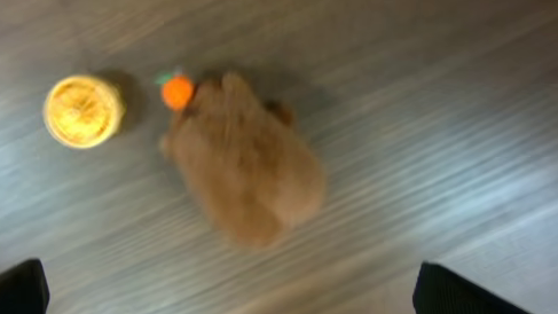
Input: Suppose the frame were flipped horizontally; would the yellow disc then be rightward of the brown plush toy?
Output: yes
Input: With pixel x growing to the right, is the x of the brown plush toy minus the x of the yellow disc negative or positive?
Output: positive
